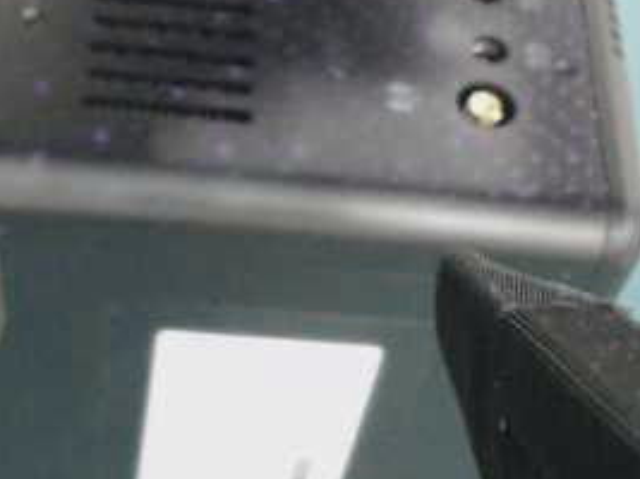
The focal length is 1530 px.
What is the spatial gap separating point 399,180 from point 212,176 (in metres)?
0.03

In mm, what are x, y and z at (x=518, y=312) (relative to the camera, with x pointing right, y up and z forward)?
(18, -7, 139)

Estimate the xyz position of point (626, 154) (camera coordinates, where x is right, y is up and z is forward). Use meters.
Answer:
(0.055, 0.015, 0.274)

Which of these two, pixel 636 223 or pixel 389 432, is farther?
pixel 389 432

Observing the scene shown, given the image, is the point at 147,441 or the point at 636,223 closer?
the point at 636,223

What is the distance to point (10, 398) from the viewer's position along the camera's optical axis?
0.30 metres

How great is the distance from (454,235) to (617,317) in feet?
0.42

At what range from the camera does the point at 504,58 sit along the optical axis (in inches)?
11.13

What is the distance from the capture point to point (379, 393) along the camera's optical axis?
30.1 cm

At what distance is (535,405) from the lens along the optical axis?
0.13 m

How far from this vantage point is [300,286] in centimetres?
27.3

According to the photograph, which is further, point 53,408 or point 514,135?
point 53,408

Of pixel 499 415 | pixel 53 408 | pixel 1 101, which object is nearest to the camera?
pixel 499 415

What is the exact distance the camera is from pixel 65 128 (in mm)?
258

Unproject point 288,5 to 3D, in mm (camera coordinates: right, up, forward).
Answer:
(-6, 43, 281)

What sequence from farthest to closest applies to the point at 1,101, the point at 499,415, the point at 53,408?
the point at 53,408 → the point at 1,101 → the point at 499,415

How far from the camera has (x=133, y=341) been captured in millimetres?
287

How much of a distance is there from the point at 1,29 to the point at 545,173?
0.325ft

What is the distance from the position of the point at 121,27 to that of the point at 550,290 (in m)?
0.15

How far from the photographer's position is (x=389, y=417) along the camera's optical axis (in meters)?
0.31

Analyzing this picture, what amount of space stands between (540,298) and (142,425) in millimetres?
179

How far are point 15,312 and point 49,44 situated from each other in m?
0.05

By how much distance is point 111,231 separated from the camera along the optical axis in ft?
0.86
